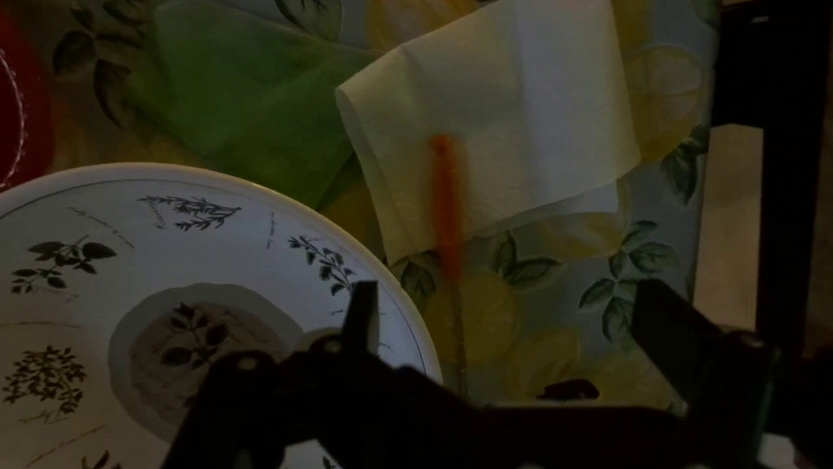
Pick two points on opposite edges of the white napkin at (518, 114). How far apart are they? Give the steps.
Physical size ≈ 17.6 cm
Endpoints: (357, 153), (626, 89)
Size in the image = sqrt((626 - 357)^2 + (153 - 89)^2) = 277 px
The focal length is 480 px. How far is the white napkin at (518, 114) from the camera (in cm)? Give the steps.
Depth = focal length * physical size / size in the image = 480 * 17.6 / 277 = 30.5 cm
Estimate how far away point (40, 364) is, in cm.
32.0
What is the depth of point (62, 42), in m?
0.287
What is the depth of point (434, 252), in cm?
33.8
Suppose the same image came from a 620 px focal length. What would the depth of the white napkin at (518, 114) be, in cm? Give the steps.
Depth = focal length * physical size / size in the image = 620 * 17.6 / 277 = 39.4 cm
